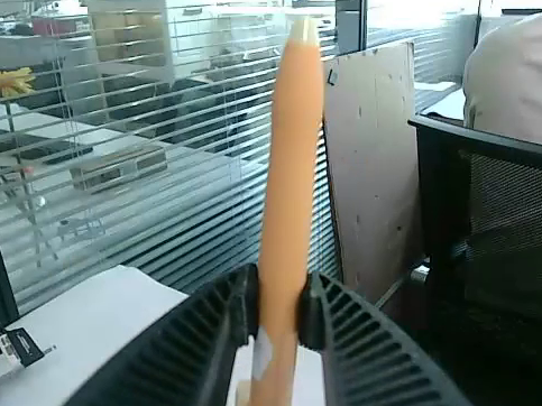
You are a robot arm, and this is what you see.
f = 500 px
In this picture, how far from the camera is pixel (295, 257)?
13.2 centimeters.
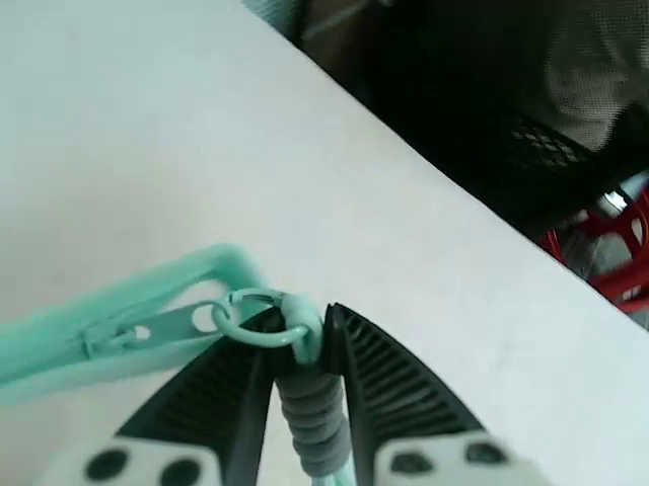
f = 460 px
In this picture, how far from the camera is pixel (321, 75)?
41.4 centimeters.
